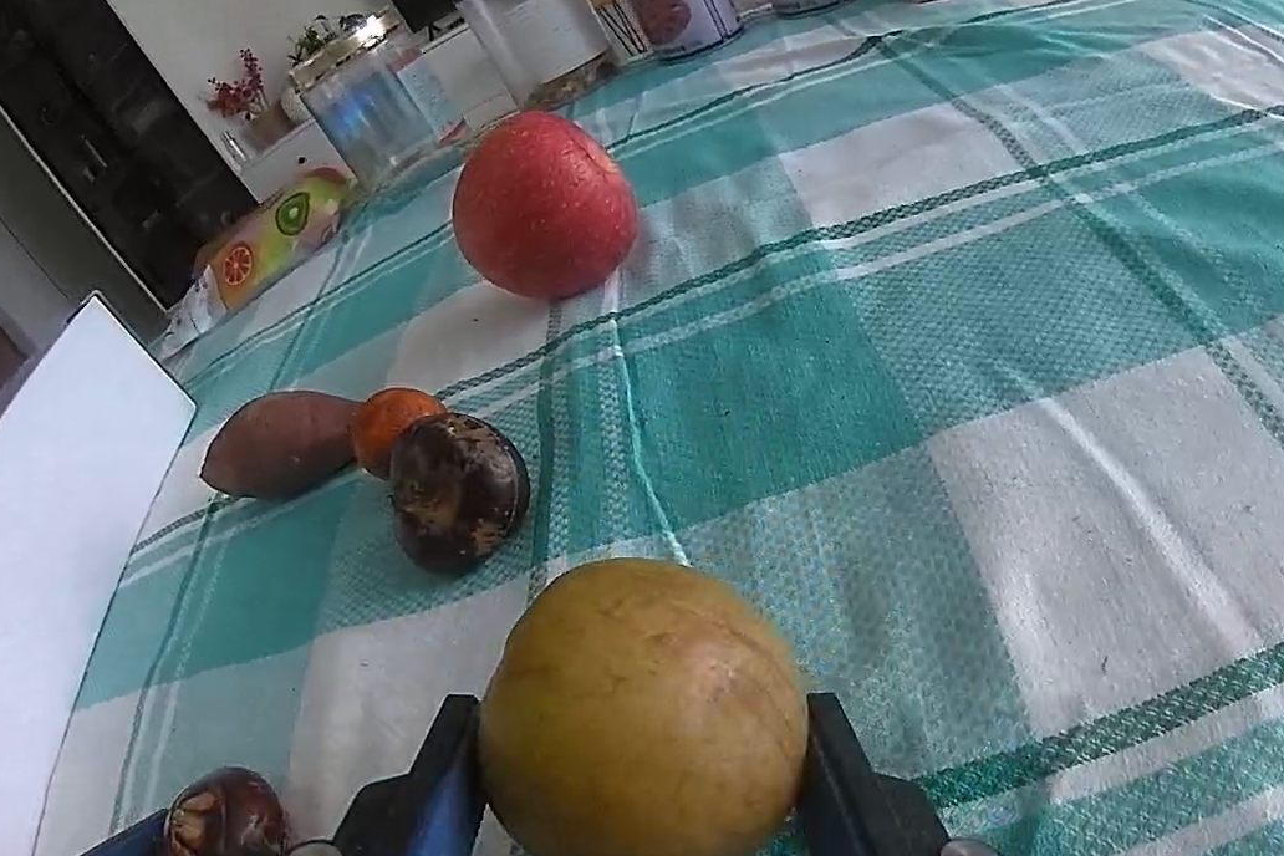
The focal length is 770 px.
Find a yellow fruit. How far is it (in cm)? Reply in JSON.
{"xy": [641, 714], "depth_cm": 9.5}
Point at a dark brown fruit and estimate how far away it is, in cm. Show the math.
Pixel: (454, 473)
Endpoints: (460, 414), (460, 571)
Size in pixels = 571 - 414 = 157 px
True size: about 4.1 cm
Depth = focal length * true size / size in pixels = 770 * 4.1 / 157 = 20.1 cm
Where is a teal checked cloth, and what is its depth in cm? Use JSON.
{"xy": [1132, 366], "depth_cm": 14.9}
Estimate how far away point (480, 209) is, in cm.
24.0
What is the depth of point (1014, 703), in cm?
11.8
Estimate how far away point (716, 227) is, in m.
0.263
